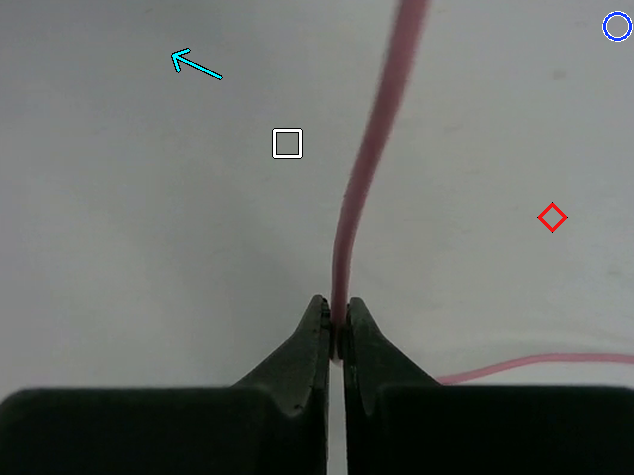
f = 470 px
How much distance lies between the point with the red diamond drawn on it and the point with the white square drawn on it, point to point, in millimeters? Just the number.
179
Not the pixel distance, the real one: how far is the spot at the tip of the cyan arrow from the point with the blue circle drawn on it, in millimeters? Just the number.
327
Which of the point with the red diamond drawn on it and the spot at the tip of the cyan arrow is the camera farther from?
spot at the tip of the cyan arrow
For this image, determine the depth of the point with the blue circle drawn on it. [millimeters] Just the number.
314
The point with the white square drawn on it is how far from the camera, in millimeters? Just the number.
327
